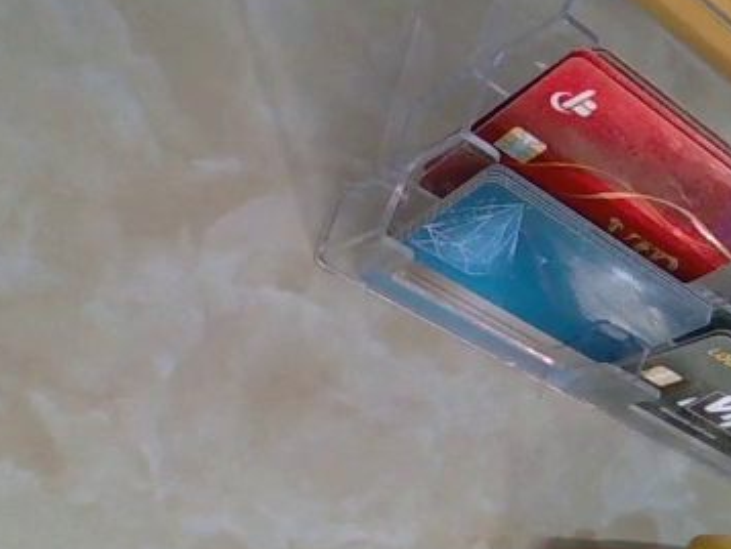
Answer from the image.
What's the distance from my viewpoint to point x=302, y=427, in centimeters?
About 22.7 cm.
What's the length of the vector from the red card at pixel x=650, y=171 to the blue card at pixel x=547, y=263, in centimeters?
About 3.4 cm.
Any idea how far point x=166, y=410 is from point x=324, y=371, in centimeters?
About 4.7 cm.
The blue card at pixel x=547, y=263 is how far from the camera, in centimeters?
About 22.2 cm.
